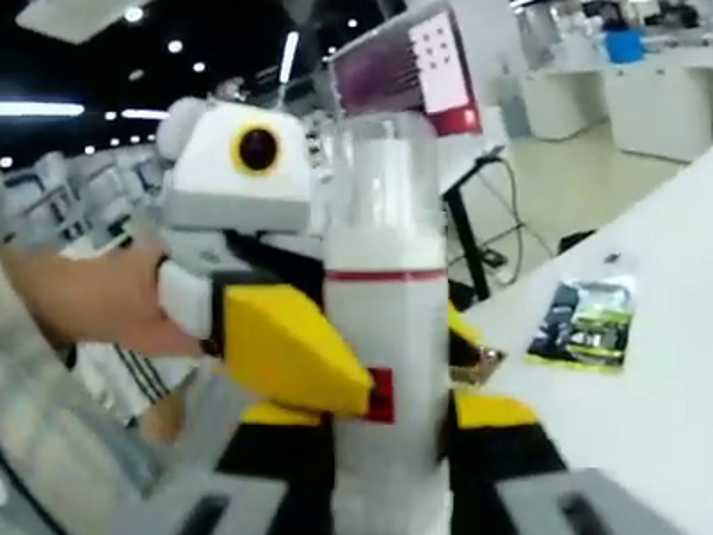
nearer of the surface at (114,139) and the green packet at (584,320) - The green packet at (584,320).
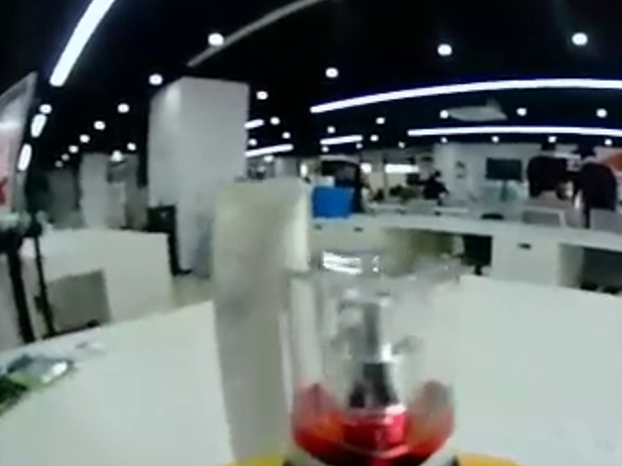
nearer of the taller white tube at (255,317) and the surface at (499,313) - The taller white tube at (255,317).
